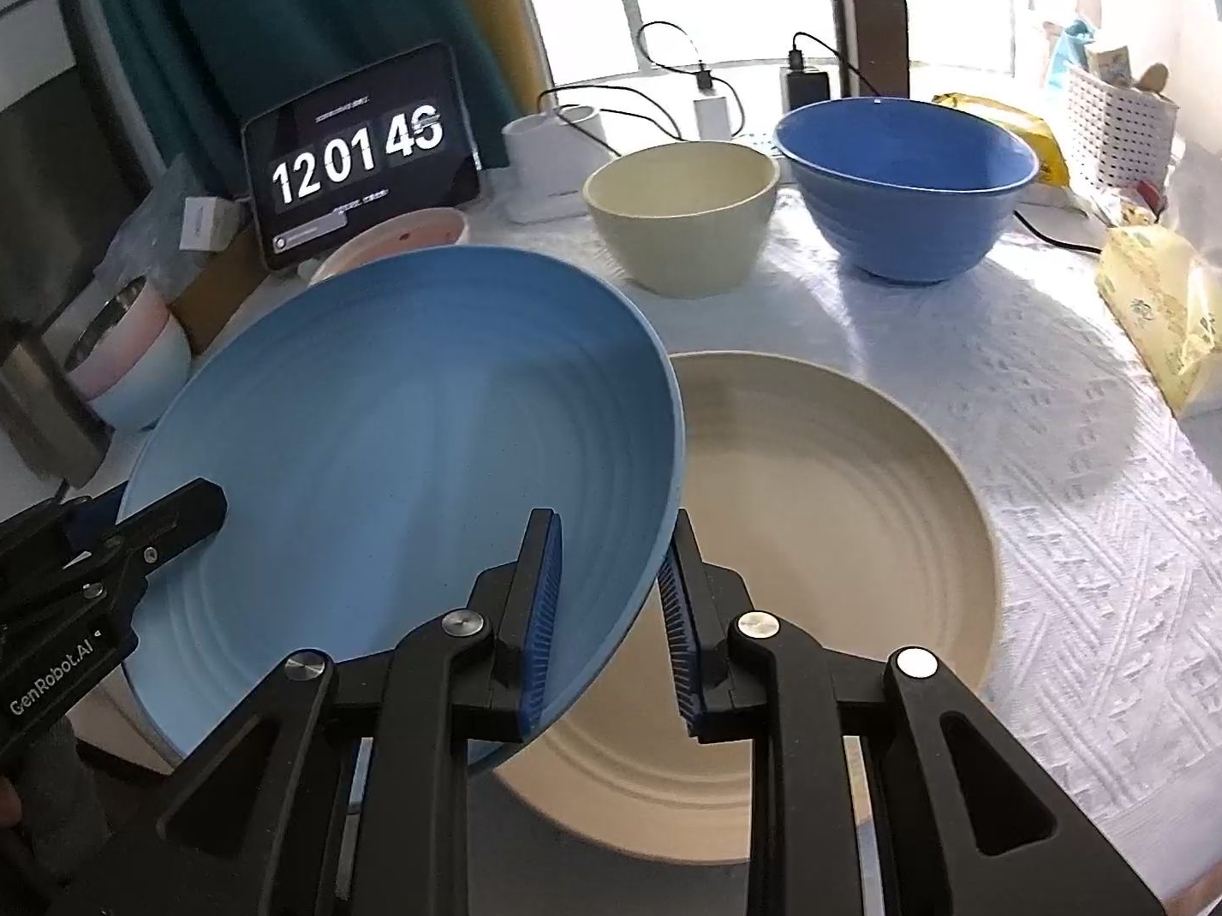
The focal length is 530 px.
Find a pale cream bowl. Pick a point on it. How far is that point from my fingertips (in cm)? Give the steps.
Where the fingertips would meet: pixel (610, 530), depth ≈ 12.9 cm
Pale cream bowl: pixel (691, 229), depth ≈ 25.8 cm
Forward = object depth - fingertip depth = 25.8 - 12.9 = 12.9 cm
Right of the fingertips ≈ 4.2 cm
Down from the fingertips ≈ -11.6 cm
Total distance = √(forward² + right² + down²) = √(12.9² + 4.2² + (-11.6)²) = 17.8 cm
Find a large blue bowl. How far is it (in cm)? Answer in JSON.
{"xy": [915, 175], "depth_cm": 30.5}
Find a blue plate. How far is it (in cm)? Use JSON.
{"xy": [382, 433], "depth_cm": 16.5}
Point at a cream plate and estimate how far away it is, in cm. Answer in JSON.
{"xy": [853, 526], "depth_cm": 18.0}
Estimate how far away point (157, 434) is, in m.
0.14
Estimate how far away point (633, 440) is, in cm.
13.3
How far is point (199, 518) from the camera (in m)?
0.13
